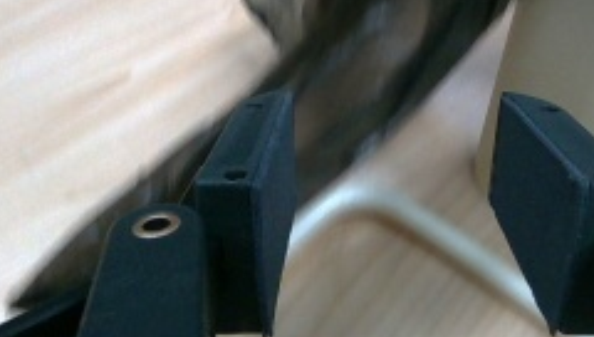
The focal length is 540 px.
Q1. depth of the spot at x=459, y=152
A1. 250 mm.

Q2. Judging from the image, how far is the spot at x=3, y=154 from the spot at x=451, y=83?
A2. 221 mm.

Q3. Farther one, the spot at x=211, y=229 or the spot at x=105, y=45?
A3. The spot at x=105, y=45.

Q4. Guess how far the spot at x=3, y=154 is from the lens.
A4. 264 mm.

